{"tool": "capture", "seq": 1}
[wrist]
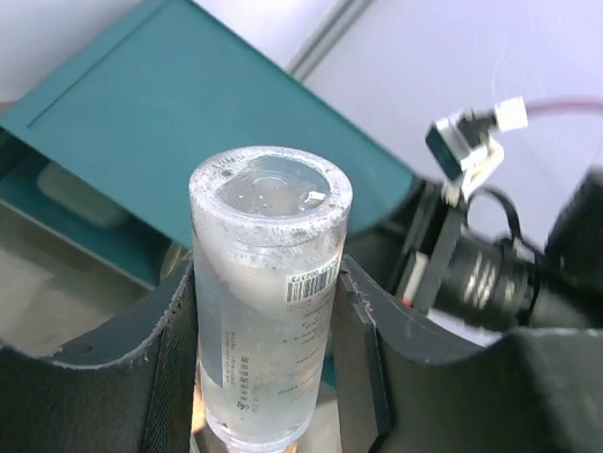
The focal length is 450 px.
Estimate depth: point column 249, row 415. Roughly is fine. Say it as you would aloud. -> six inches
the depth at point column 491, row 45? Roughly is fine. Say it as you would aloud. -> twenty-two inches
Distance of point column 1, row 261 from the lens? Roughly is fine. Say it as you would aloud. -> fourteen inches
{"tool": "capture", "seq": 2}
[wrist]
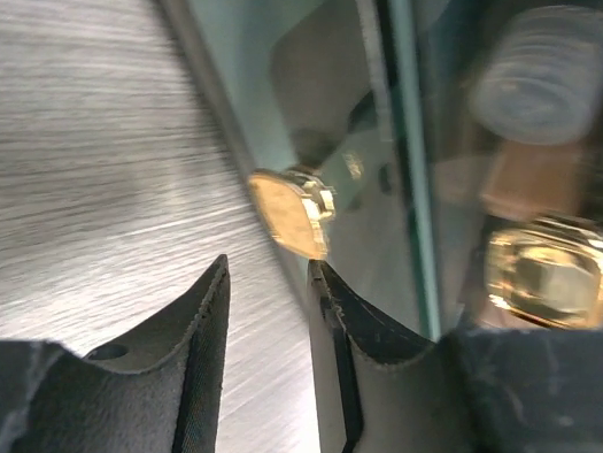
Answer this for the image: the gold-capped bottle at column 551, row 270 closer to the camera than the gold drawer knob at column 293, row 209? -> yes
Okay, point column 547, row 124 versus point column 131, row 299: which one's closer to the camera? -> point column 547, row 124
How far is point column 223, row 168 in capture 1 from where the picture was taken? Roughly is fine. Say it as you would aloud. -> five inches
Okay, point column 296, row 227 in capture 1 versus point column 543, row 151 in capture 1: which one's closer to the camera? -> point column 296, row 227 in capture 1
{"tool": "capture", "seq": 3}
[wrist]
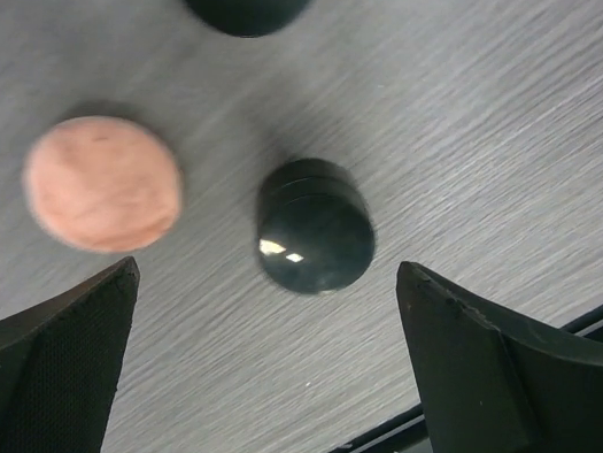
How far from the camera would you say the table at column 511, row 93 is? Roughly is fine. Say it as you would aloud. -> seven inches
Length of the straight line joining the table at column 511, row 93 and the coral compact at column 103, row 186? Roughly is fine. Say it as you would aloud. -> six inches
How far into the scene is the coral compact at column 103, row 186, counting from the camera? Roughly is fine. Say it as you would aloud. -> seven inches
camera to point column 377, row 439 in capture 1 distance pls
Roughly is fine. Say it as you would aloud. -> three inches
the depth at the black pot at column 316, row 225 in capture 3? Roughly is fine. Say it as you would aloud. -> six inches
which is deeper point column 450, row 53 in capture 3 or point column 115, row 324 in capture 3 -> point column 450, row 53 in capture 3
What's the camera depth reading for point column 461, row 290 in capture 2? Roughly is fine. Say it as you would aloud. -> eight inches
